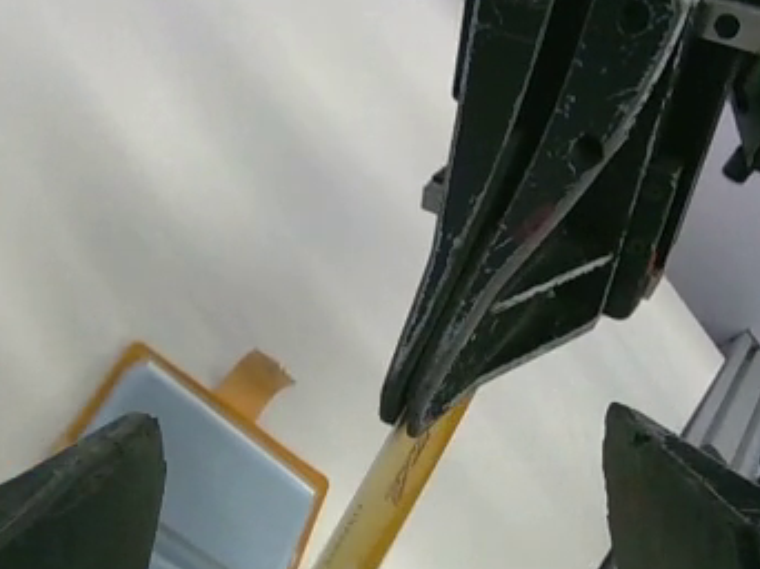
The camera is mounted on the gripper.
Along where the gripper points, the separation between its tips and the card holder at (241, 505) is 8.1cm.
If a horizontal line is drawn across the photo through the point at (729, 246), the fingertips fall below it.
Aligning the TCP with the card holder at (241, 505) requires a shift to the left.
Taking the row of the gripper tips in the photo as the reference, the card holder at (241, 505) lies below it.
